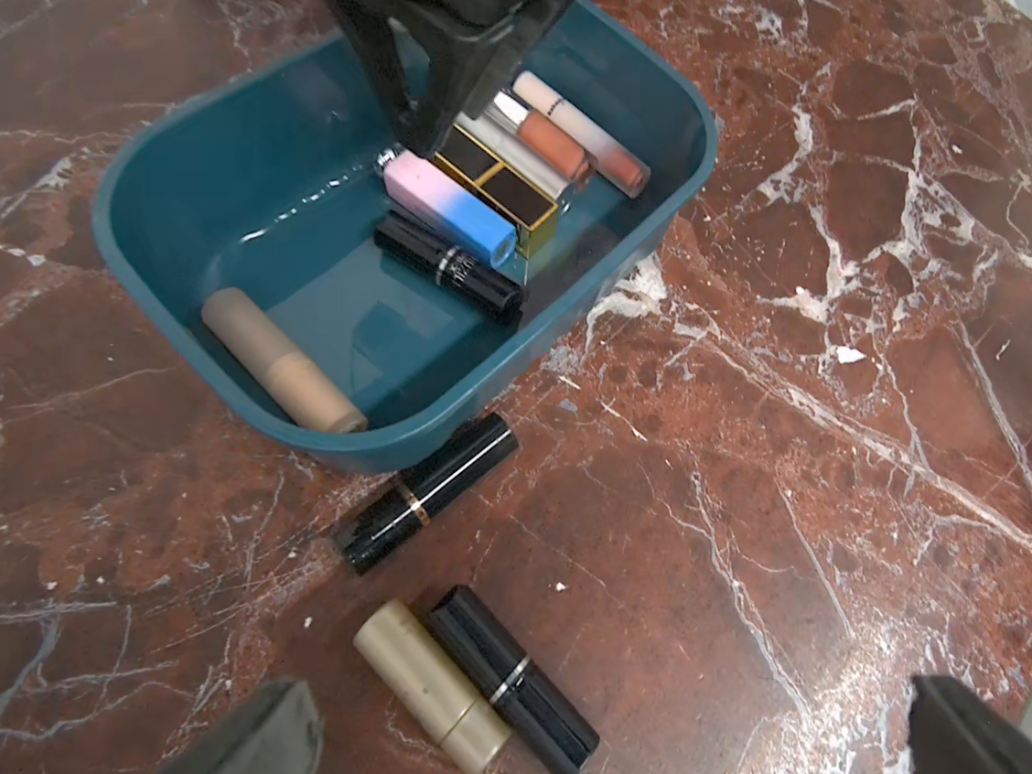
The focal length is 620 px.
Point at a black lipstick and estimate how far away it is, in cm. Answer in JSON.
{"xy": [512, 683], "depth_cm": 22.5}
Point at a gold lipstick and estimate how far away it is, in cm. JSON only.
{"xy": [434, 697], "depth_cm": 21.9}
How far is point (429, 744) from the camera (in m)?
0.229
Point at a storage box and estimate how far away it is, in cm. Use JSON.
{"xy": [264, 234], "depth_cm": 30.1}
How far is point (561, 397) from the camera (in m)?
0.298
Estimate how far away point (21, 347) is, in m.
0.262
